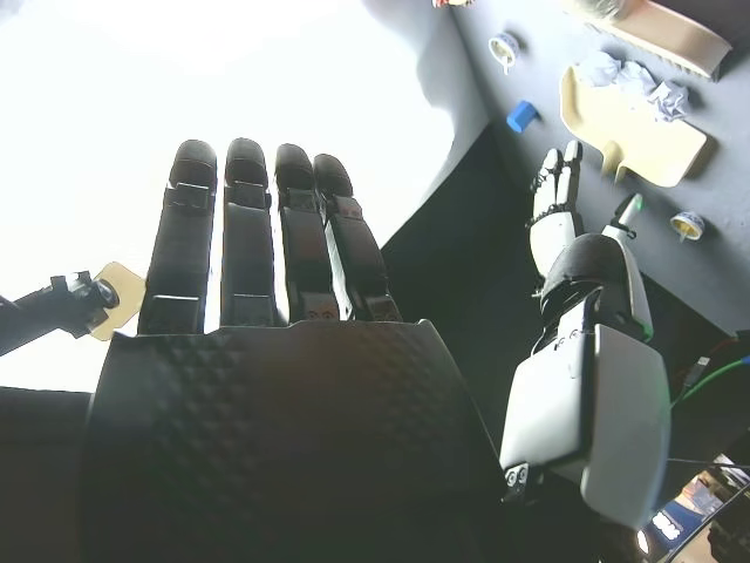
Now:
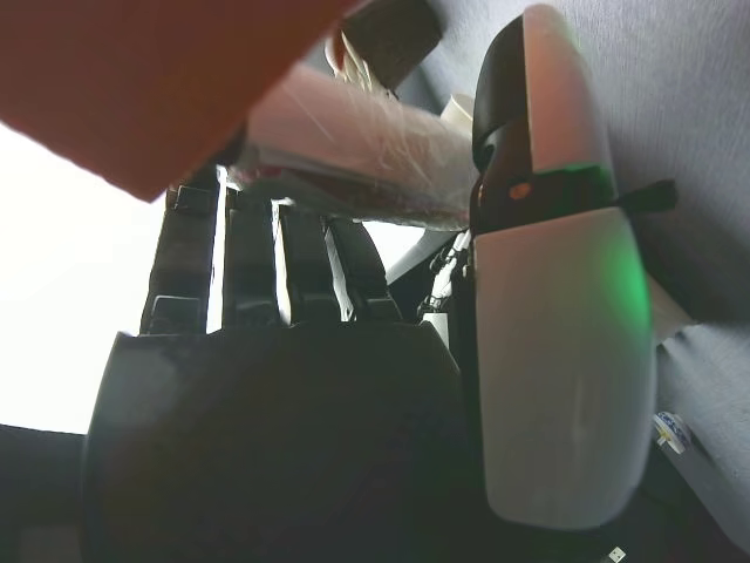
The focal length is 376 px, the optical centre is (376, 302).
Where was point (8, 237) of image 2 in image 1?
[125, 174]
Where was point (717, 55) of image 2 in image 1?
out of view
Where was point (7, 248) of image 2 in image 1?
[123, 186]
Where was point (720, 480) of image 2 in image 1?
[725, 254]
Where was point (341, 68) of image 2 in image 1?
out of view
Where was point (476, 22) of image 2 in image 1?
out of view
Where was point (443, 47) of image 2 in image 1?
out of view
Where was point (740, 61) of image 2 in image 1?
out of view
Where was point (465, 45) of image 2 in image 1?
out of view
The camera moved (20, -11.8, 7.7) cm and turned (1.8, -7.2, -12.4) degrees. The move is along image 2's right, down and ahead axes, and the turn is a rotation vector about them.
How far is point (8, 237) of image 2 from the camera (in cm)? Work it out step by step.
Match in image 1: (125, 174)
Lens distortion: too large to triangulate
Estimated depth ≈ 38.2 cm
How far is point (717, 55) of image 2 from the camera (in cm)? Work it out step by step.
Match in image 1: out of view, so can't triangulate
Estimated depth ≈ 8.5 cm
